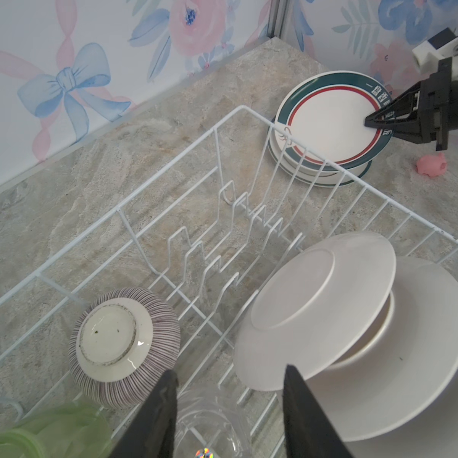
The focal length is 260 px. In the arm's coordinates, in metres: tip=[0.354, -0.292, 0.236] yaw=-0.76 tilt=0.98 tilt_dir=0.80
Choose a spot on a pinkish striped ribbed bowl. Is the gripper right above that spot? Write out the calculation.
Pinkish striped ribbed bowl: pixel (126, 392)
Where the gripper would land: (219, 389)
Gap right in the image ≈ -0.086 m
Gap up in the image ≈ -0.001 m
Image right, in the arm's axes = (cos(yaw), sin(yaw)) = (cos(-0.76), sin(-0.76)) = (0.725, -0.689)
Image up, in the arm's axes = (-sin(yaw), cos(yaw)) = (0.689, 0.725)
Move = gap right · image right + gap up · image up = -0.086 · (0.725, -0.689) + (-0.001) · (0.689, 0.725) = (-0.063, 0.059) m
Goal = tip + move = (0.354, -0.292) + (-0.063, 0.059) = (0.291, -0.233) m
Length of the move = √((-0.063)² + 0.059²) = 0.086 m
Lined up (within 0.02 m)? 0.086 ≥ 0.02, so no
